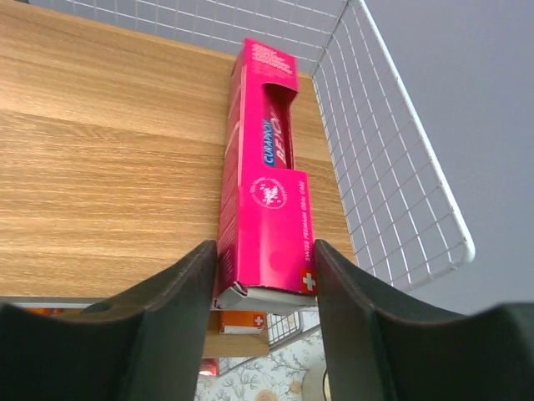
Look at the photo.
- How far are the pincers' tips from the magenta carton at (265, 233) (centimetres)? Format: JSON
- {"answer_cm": 1.5}
